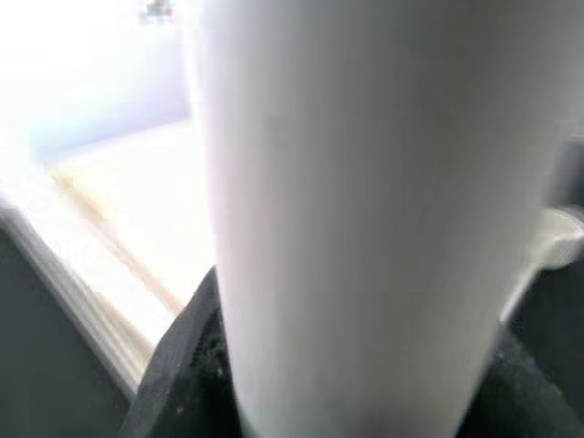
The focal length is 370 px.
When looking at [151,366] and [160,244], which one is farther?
[160,244]

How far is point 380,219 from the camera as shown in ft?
0.176

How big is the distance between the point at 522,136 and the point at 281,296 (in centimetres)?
4.3

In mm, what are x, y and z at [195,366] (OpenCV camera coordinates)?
(-17, 25, 62)

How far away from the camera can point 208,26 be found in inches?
2.12

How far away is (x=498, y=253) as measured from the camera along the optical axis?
59 mm

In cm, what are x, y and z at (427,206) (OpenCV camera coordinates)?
(1.9, -0.2, 5.3)

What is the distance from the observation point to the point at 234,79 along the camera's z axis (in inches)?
2.13

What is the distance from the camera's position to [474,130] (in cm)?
5.1

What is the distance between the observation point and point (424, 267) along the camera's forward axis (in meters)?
0.056

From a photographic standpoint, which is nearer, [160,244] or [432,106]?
[432,106]

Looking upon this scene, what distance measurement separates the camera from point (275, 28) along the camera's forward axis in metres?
0.050

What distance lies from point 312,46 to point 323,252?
29 millimetres

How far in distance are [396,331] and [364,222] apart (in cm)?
2.0

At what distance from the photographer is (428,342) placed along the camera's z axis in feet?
0.201

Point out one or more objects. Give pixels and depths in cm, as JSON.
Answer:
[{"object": "leg", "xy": [347, 220], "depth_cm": 5.5}]
